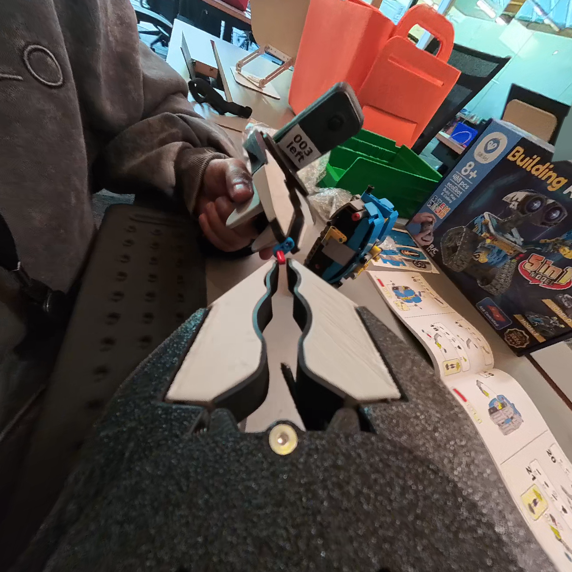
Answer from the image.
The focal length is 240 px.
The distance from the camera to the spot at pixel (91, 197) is 10.4in.
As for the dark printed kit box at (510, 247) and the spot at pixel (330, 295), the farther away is the dark printed kit box at (510, 247).
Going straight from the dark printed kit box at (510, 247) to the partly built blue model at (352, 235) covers 12.0in.
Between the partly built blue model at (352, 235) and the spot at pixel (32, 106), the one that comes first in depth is the spot at pixel (32, 106).
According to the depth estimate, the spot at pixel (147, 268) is 8.8in from the camera.
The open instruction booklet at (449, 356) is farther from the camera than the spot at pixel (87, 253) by 3.2in.
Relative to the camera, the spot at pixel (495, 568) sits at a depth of 1.4in.
